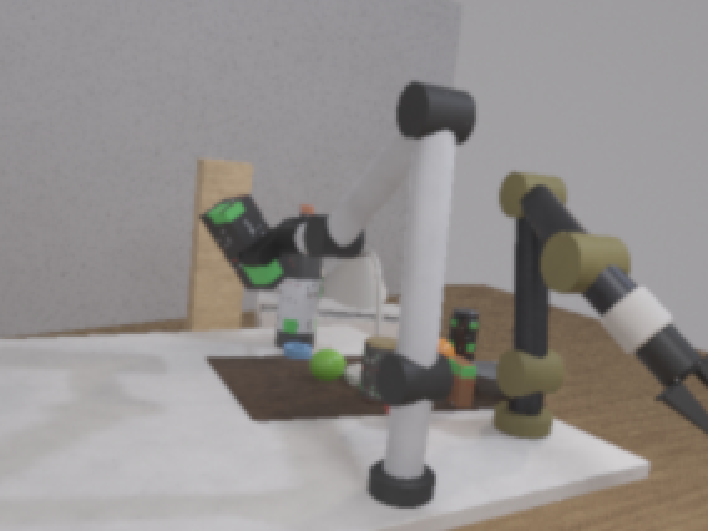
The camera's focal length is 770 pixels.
Which of the surface at column 422, row 193 and the surface at column 457, row 322 is at the greater distance from the camera?
Options: the surface at column 422, row 193 | the surface at column 457, row 322
the surface at column 457, row 322

Checking: how far is the bottle at column 300, row 297 from my camera right now?
Options: 1.10 meters | 3.79 meters | 2.51 meters | 1.66 meters
1.66 meters

Please tell me the depth of the box at column 243, row 233 as seen from the camera.
Options: 0.65 meters | 1.38 meters
1.38 meters

What's the camera depth reading for the surface at column 395, row 173?
Options: 1.03 meters | 0.32 meters | 1.83 meters | 0.57 meters
1.03 meters

How far back from the lens is the surface at column 487, row 387?
Options: 0.82 meters | 1.45 meters
1.45 meters

How far away from the viewer does the surface at column 494, row 427 sit?
Options: 0.29 meters | 0.14 meters | 0.62 meters | 1.29 meters
1.29 meters

Estimate how far from the lens the surface at column 420, row 377 is.
Options: 1.57 meters | 0.95 meters
0.95 meters

